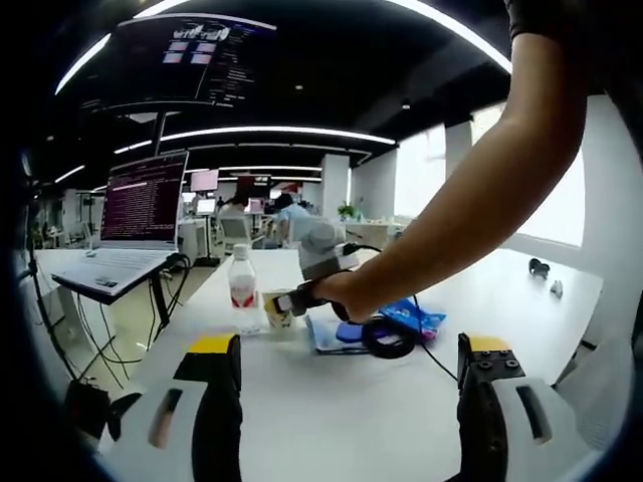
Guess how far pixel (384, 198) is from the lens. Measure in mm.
Around 5354mm.
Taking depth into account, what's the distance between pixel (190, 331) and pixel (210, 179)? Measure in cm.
Approximately 332.1cm.
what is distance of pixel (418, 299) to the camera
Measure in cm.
That's 58.6cm.
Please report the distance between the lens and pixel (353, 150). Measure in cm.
Estimated at 553.8cm.
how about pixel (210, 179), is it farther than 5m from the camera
no
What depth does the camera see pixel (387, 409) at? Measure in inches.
Close to 8.6in.
